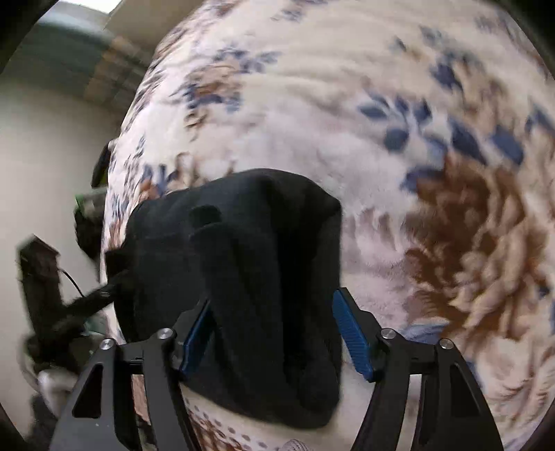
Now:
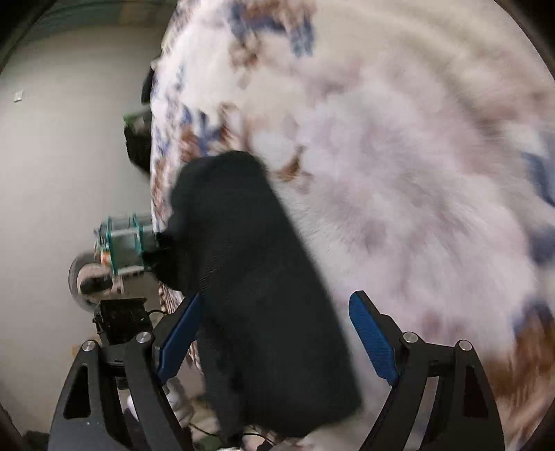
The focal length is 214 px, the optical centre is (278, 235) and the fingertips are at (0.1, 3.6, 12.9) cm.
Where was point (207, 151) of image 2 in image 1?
[164, 190]
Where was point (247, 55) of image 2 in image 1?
[197, 120]
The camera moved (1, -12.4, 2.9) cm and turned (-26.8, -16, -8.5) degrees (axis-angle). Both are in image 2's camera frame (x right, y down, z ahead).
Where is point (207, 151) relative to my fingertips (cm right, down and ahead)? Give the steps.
Match in image 1: (164, 190)
Lens distortion: large, but it has little effect on this depth
Corrected for the turn = (164, 190) rotated by (26.8, 16, 8.5) degrees = (231, 61)
Parallax in y = 61 − 151 = -90 px
Pixels from centre = 61 − 235 = -174 px
Depth = (focal length × move down − pixels from centre × move ahead) / parallax = (214 × (-12.4) − (-174) × 2.9) / (-90) = (-2653.6 − (-504.6)) / (-90) = -2149 / (-90) = 23.9 cm
Right of the camera ≈ -8.6 cm
Down from the camera ≈ -10.4 cm
From the fingertips = (right, down, depth) − fingertips = (-8.6, -10.4, 23.9) − (0.1, 3.6, 12.9) = (-8.7, -14.0, 11.0) cm
Between the fingers? no
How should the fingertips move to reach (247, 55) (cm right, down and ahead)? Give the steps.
Match in image 1: (197, 120)
Lens distortion: too large to triangulate
Estimated depth ≈ 16.2 cm
Right of the camera ≈ -3.2 cm
Down from the camera ≈ -18.8 cm
From the fingertips = (right, down, depth) − fingertips = (-3.2, -18.8, 16.2) − (0.1, 3.6, 12.9) = (-3.3, -22.4, 3.3) cm
Between the fingers? no
